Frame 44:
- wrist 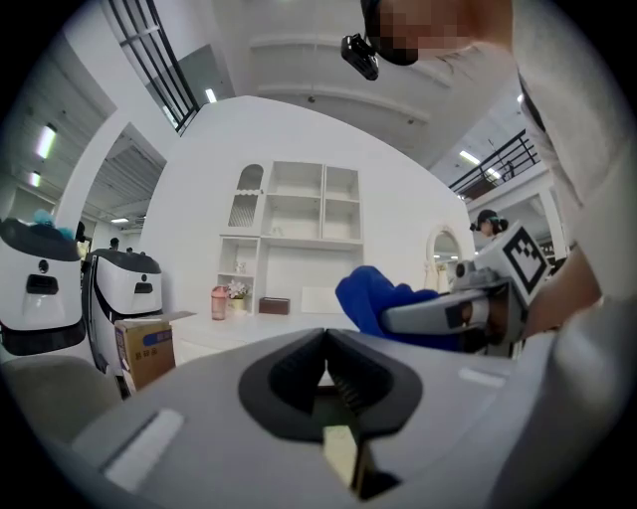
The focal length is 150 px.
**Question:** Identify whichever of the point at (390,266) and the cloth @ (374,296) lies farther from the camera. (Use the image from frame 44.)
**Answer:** the point at (390,266)

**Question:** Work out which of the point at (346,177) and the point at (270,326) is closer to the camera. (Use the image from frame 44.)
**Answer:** the point at (270,326)

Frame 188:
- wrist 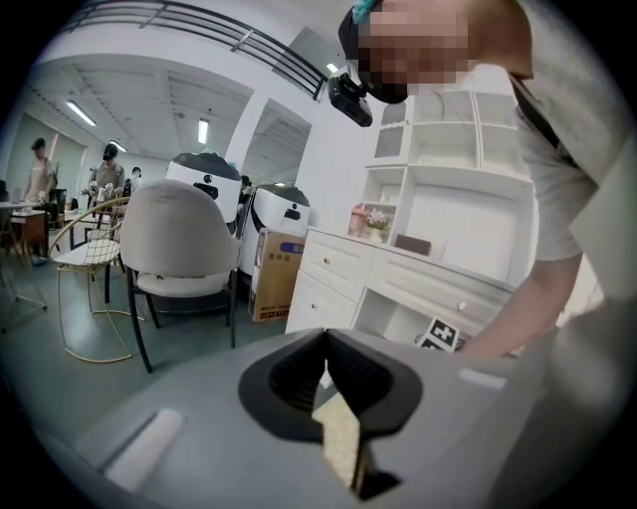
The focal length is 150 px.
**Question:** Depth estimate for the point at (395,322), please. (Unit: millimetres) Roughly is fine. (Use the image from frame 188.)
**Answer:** around 969mm

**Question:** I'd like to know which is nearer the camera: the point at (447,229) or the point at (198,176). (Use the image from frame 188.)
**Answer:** the point at (198,176)

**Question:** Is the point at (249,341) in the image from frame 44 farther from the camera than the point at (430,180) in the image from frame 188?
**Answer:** nope

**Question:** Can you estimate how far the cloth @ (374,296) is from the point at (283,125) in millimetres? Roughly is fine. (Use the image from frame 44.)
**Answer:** around 2115mm

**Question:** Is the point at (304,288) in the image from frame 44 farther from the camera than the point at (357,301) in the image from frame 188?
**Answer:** yep

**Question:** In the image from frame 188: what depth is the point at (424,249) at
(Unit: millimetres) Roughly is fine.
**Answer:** around 766mm

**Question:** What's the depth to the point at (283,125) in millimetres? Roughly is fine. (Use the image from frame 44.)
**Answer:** around 1450mm

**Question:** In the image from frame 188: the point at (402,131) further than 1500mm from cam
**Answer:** nope

